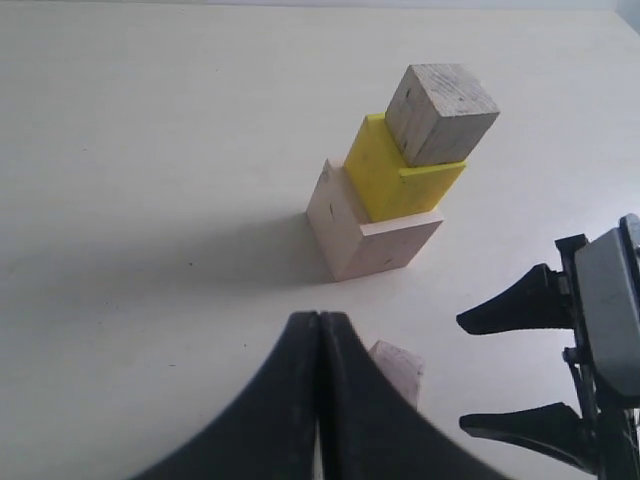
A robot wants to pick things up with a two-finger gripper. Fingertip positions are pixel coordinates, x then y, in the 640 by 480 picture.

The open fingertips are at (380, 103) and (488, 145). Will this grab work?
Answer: Yes

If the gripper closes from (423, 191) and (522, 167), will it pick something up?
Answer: No

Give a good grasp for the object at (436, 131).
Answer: [[378, 92], [491, 153]]

